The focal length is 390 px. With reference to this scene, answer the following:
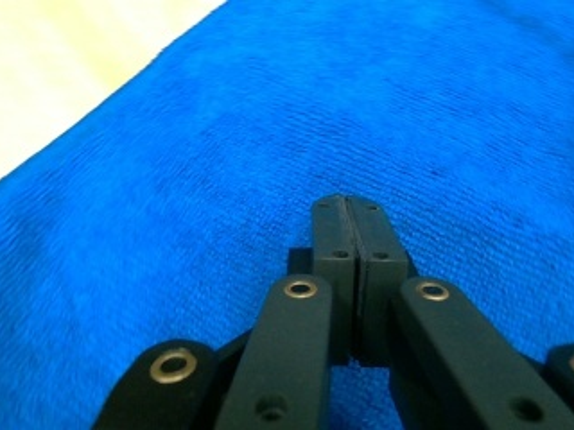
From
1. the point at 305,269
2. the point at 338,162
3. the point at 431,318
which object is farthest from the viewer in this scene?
the point at 338,162

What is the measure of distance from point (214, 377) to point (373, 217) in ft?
0.174

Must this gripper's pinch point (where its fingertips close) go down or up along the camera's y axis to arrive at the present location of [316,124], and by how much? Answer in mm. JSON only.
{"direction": "up", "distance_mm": 36}

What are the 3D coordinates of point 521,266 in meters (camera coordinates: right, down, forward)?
(0.077, 0.017, 0.124)

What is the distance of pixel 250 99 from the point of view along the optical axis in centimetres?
13.4

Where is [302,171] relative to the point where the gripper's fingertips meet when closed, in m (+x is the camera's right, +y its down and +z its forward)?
(-0.011, -0.020, 0.006)

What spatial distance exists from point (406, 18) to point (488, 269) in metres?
0.110

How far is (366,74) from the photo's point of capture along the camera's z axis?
14.8 cm

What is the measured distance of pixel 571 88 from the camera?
0.150 metres

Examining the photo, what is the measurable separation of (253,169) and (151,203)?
31 mm

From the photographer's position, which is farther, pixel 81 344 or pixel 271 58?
pixel 271 58

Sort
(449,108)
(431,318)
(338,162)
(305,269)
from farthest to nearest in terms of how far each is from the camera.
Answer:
(449,108), (338,162), (305,269), (431,318)

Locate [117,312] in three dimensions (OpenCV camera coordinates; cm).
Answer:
(-4.1, 2.4, 9.8)

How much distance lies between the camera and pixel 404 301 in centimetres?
6.6

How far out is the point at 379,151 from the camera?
12.0 cm

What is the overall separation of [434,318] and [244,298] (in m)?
0.053

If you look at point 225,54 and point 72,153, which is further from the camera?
point 225,54

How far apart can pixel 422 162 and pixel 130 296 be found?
95 millimetres

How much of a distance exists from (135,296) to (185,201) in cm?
2.9

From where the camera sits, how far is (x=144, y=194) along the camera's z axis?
0.114 m

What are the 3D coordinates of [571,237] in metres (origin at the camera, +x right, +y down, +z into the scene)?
(0.097, 0.008, 0.127)

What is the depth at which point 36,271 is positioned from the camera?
104 mm

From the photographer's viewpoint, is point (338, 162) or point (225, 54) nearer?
point (338, 162)

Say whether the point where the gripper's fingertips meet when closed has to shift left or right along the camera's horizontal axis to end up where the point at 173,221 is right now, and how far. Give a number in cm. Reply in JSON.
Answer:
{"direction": "left", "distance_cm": 4.7}

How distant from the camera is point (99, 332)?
97 millimetres

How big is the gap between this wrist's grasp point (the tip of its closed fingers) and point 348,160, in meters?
0.024

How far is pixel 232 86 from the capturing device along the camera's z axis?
13.9 cm
